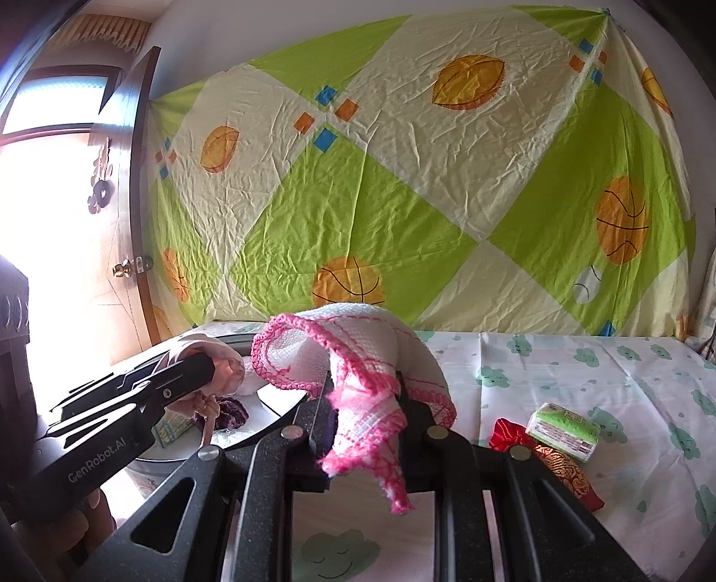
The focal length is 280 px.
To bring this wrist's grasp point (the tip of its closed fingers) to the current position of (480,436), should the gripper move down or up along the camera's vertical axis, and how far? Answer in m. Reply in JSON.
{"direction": "down", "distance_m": 0.087}

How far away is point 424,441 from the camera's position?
0.076 m

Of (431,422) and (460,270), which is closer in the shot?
(431,422)

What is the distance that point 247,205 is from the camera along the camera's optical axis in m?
0.532

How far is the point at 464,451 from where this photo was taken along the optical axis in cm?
6.7

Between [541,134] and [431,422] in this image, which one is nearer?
[431,422]

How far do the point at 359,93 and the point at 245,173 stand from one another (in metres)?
0.294

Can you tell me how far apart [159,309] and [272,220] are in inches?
25.01

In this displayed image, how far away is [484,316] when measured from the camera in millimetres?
468

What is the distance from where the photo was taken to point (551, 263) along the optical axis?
392 mm

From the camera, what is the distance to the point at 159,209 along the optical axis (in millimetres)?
646

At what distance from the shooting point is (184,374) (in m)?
0.125

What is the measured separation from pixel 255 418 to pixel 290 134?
50.3cm

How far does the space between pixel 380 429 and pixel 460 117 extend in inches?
18.70

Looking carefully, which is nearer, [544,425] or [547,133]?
[544,425]

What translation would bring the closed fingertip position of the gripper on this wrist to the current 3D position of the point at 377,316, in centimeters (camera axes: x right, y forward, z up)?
(0.6, -1.7, 3.3)

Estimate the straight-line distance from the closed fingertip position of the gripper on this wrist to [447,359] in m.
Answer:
0.300

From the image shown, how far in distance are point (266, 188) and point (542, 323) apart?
601mm

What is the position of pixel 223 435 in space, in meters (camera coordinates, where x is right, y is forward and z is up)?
(-0.140, 0.235, -0.130)

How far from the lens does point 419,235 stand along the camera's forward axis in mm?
441

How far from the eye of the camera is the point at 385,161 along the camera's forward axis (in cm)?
41.7

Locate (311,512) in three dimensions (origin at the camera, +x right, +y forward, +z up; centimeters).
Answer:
(-3.8, 16.4, -15.5)

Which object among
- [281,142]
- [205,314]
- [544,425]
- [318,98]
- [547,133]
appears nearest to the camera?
[544,425]

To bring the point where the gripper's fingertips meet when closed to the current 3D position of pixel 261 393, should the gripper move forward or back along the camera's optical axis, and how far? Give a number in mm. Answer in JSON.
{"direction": "forward", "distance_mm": 158}

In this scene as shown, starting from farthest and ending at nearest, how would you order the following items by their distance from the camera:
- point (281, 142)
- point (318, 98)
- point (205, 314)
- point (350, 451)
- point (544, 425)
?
point (205, 314) > point (281, 142) > point (318, 98) > point (544, 425) > point (350, 451)

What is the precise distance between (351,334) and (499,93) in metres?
0.490

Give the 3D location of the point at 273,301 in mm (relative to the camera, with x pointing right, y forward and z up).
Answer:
(-196, 590, 16)
